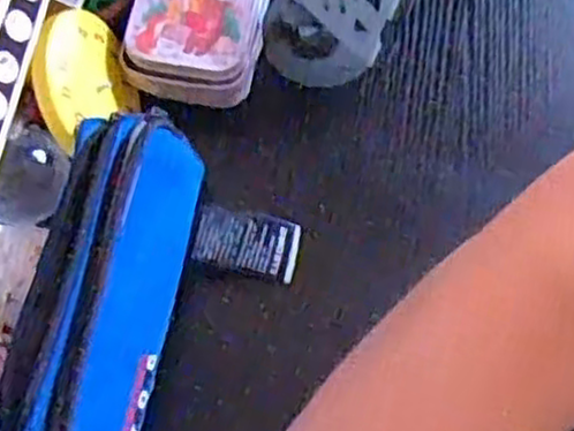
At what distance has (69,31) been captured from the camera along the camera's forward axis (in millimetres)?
532

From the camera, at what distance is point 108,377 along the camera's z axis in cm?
50.6

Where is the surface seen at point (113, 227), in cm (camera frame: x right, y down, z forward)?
(-10.4, 0.7, 52.0)

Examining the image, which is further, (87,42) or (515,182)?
(515,182)

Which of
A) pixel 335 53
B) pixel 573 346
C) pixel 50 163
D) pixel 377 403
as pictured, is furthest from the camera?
pixel 335 53

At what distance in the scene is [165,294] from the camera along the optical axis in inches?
20.54

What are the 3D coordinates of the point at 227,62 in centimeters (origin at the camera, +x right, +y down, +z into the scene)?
(-3.8, -9.7, 54.4)

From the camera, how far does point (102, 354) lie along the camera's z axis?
509mm

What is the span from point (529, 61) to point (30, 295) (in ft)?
1.251

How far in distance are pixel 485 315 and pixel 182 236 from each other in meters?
0.250

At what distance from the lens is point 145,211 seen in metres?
0.521

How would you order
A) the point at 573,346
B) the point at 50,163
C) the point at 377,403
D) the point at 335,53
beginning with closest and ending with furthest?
the point at 573,346 → the point at 377,403 → the point at 50,163 → the point at 335,53

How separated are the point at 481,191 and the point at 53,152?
29.7cm

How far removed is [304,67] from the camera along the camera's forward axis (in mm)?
596

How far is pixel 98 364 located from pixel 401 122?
0.262 metres

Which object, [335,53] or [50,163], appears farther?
[335,53]

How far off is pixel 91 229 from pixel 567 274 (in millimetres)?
310

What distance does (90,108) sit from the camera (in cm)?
52.2

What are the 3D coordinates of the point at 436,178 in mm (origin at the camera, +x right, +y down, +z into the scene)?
(107, -27, 613)

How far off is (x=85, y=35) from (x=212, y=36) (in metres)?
0.080

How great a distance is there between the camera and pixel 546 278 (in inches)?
11.64

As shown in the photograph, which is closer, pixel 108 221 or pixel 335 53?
pixel 108 221

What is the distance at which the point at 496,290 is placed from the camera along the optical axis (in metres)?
0.310
